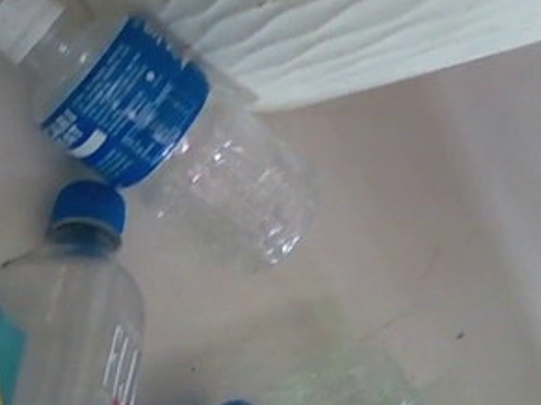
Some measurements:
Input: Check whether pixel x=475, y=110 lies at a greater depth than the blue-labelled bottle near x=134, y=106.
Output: Yes.
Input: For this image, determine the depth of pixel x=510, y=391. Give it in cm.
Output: Maybe 47.3 cm.
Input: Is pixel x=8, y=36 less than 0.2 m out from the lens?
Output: No.
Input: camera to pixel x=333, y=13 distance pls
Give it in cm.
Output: Its depth is about 25.2 cm.
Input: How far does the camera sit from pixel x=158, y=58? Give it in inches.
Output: Estimated at 11.7 in.
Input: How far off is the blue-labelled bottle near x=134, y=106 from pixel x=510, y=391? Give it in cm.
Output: Somewhere around 31.7 cm.
